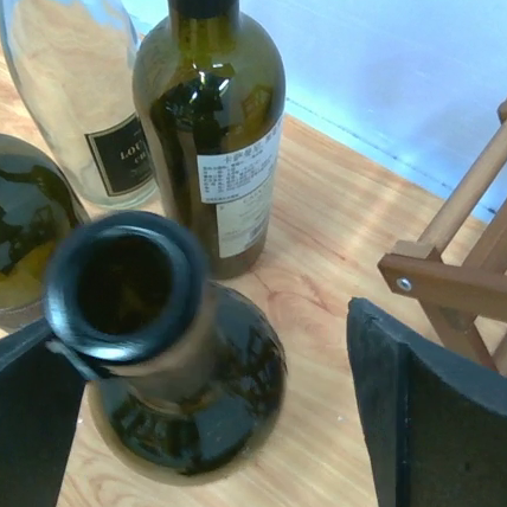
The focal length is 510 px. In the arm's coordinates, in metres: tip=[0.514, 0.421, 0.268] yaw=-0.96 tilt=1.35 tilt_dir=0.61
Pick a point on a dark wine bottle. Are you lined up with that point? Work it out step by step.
Dark wine bottle: at (162, 333)
Where the gripper would land if lowered vertically: (228, 427)
Gap right in the image ~ -0.009 m
Gap up in the image ~ -0.024 m, after correcting for the viewing angle (in raw pixels, the point is above the landing spot)
Image right, in the arm's axes = (cos(yaw), sin(yaw)) = (cos(-0.96), sin(-0.96)) = (0.574, -0.819)
Image up, in the arm's axes = (-sin(yaw), cos(yaw)) = (0.819, 0.574)
Move = gap right * image right + gap up * image up = -0.009 * (0.574, -0.819) + (-0.024) * (0.819, 0.574) = (-0.025, -0.006) m
Goal = tip + move = (0.514, 0.421) + (-0.025, -0.006) = (0.489, 0.415) m
Distance to move = sqrt((-0.025)**2 + (-0.006)**2) = 0.026 m
Lined up (within 0.02 m)? 0.026 >= 0.02, so no
